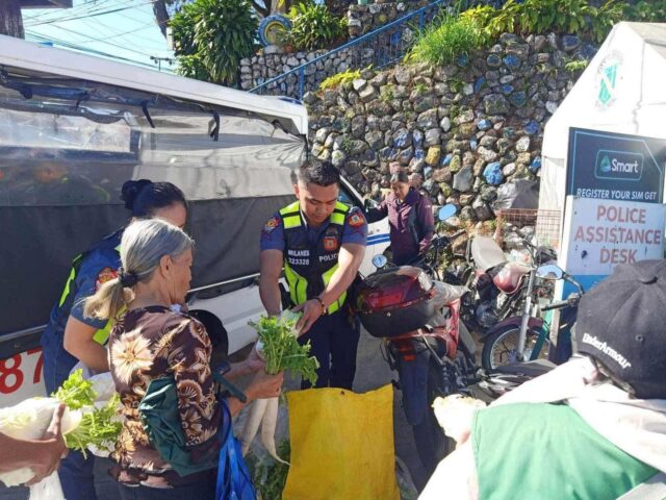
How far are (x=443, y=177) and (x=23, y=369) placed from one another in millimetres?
8258

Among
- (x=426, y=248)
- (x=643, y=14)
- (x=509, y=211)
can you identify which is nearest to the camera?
(x=426, y=248)

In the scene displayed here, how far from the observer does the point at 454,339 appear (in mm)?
3258

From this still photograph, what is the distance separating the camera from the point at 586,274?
3.72 m

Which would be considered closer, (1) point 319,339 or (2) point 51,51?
(2) point 51,51

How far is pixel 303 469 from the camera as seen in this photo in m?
2.40

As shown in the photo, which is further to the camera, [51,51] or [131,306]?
[51,51]

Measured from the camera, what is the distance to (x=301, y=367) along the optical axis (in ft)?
7.14

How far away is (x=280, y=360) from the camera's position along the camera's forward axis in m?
2.11

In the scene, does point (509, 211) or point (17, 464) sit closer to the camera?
point (17, 464)

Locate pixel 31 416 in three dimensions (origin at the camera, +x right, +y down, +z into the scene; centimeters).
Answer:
(-93, 51, 164)

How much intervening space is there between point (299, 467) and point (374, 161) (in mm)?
8682

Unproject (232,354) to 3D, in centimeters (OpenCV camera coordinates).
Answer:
(-78, 81, 412)

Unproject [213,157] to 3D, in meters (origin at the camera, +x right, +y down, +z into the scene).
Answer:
(-0.89, -0.69, 3.98)

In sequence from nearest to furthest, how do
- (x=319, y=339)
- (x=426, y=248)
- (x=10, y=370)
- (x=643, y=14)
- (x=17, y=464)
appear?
(x=17, y=464)
(x=10, y=370)
(x=319, y=339)
(x=426, y=248)
(x=643, y=14)

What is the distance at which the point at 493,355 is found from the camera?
444 cm

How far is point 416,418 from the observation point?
287cm

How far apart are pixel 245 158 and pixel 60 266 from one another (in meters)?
1.87

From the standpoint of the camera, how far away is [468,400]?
1577 millimetres

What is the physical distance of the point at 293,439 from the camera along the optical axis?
2430mm

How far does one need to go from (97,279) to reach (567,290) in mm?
3062

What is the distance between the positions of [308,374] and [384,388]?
44 centimetres

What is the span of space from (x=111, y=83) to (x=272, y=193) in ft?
6.15
